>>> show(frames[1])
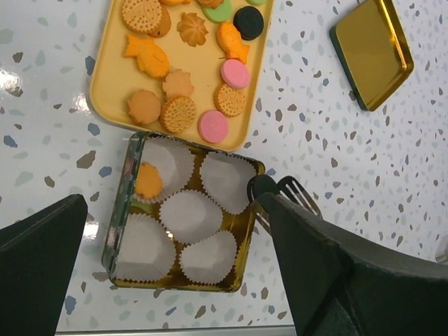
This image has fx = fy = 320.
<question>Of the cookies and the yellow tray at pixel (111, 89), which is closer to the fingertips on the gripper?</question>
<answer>yellow tray</answer>
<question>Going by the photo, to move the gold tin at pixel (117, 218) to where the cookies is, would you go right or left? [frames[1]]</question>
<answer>right</answer>
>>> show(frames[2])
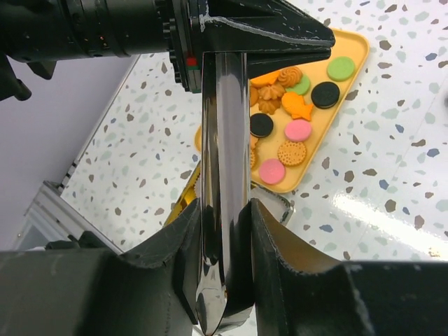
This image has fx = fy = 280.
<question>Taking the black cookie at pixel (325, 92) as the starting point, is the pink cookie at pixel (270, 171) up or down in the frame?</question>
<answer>down</answer>
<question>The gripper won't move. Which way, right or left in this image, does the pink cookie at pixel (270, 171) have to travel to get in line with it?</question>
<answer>left</answer>
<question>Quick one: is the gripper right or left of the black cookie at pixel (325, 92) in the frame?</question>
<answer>left</answer>
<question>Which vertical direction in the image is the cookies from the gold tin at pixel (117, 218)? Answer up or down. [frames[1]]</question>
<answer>up</answer>
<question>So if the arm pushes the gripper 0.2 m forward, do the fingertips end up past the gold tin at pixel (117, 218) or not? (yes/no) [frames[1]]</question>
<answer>Yes</answer>
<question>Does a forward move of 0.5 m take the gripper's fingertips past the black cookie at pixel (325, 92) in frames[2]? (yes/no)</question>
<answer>Yes</answer>
